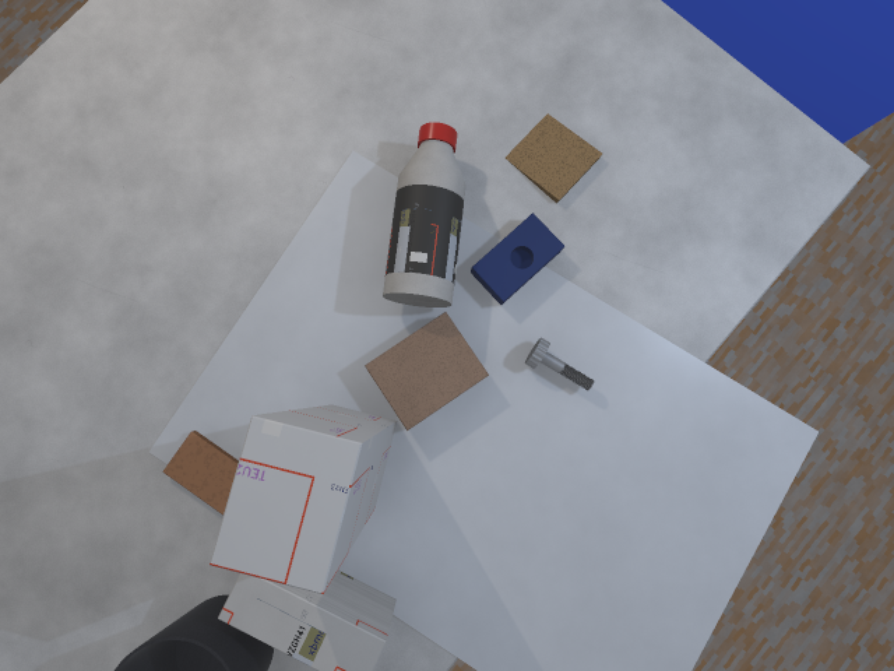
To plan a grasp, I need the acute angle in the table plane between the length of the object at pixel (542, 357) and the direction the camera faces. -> 58°.
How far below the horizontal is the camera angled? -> 84°.
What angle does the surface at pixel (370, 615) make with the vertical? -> 0°.
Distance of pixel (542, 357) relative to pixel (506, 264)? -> 3 inches.
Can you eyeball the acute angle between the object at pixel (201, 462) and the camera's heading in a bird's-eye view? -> 56°.
